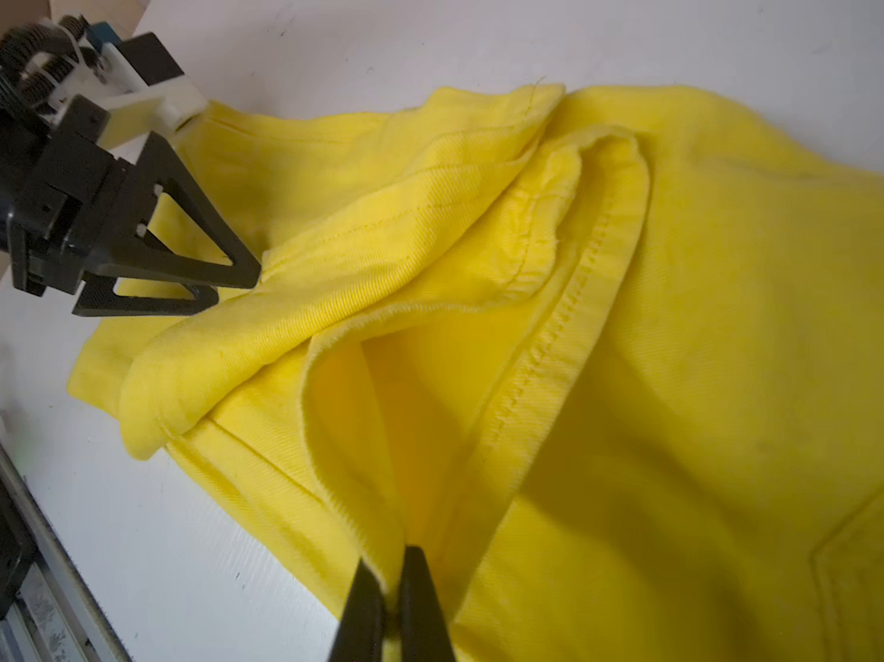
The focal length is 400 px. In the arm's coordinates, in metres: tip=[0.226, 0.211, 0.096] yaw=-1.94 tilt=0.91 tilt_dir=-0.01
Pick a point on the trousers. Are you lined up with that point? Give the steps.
Trousers: pixel (731, 308)
Where the gripper would land if it went straight down: (458, 547)
Gap right in the image ~ 0.103 m
Gap up in the image ~ 0.072 m
Image right, in the arm's axes = (cos(yaw), sin(yaw)) = (cos(-1.94), sin(-1.94)) = (-0.361, -0.933)
Image up, in the arm's axes = (-sin(yaw), cos(yaw)) = (0.933, -0.361)
Move = gap right * image right + gap up * image up = 0.103 * (-0.361, -0.933) + 0.072 * (0.933, -0.361) = (0.030, -0.122) m
Goal = tip + move = (0.226, 0.211) + (0.030, -0.122) = (0.256, 0.089) m
Distance to move = sqrt(0.030**2 + (-0.122)**2) = 0.126 m
Lined up (within 0.02 m)? 0.126 >= 0.02, so no
